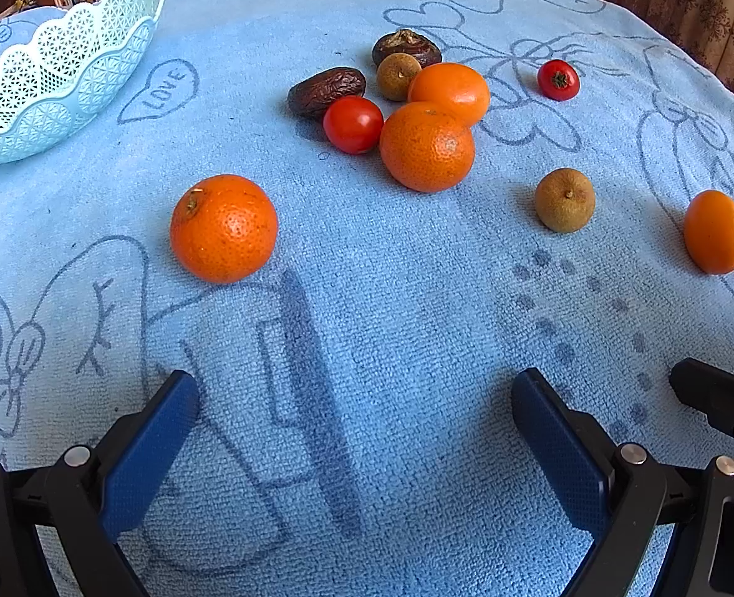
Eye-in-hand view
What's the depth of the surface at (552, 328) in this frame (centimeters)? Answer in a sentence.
The camera sees the surface at (552, 328) at a depth of 12.2 cm.
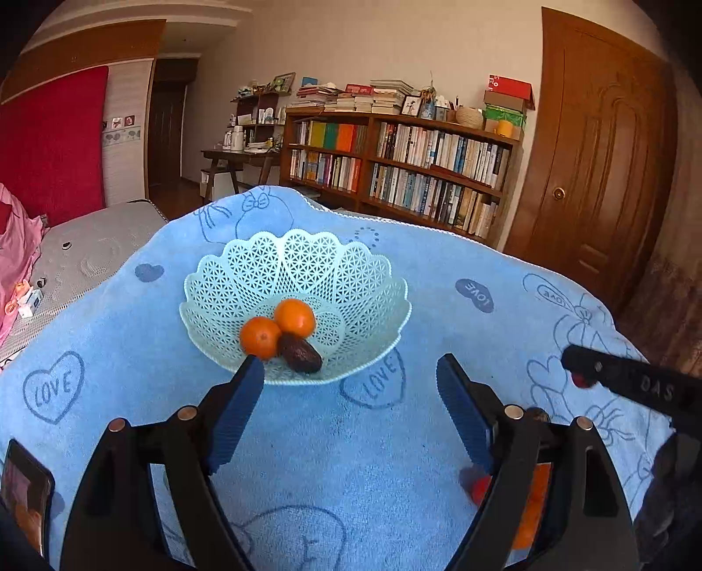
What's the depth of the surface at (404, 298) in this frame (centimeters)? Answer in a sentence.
The camera sees the surface at (404, 298) at a depth of 25.3 cm.
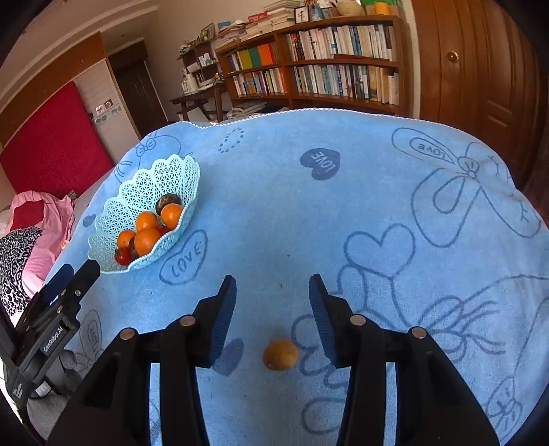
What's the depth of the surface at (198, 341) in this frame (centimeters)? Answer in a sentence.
The camera sees the surface at (198, 341) at a depth of 6.7 cm.
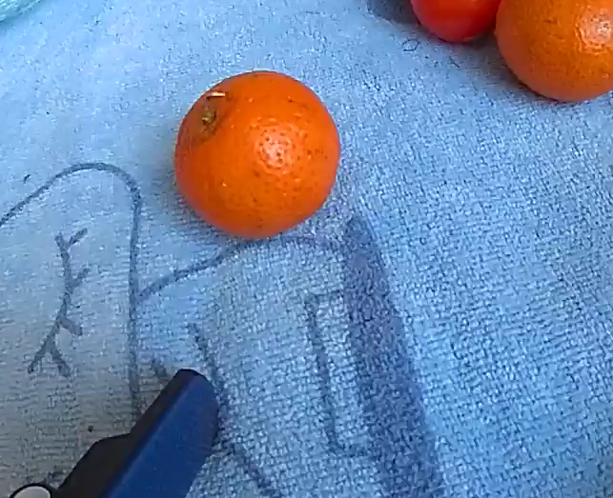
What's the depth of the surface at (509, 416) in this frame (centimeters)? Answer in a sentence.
The camera sees the surface at (509, 416) at a depth of 10.3 cm.
